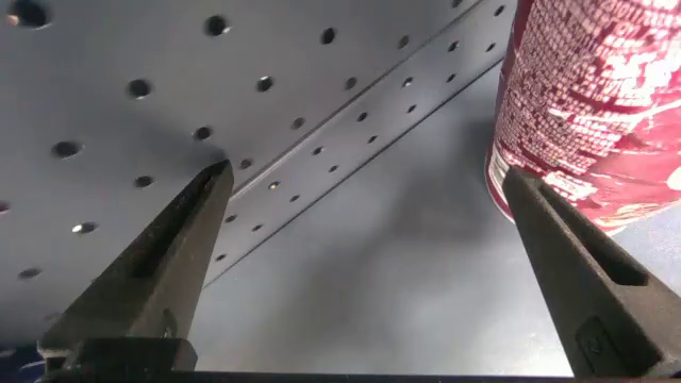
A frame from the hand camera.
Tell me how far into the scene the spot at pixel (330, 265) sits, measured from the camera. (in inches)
6.8 inches
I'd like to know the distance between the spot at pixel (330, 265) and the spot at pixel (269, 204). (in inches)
1.7 inches
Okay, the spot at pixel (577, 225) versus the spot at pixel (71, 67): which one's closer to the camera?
the spot at pixel (71, 67)
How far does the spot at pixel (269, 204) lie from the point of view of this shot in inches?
6.5 inches
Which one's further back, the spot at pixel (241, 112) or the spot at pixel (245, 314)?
the spot at pixel (245, 314)
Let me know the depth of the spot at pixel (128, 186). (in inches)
4.3 inches
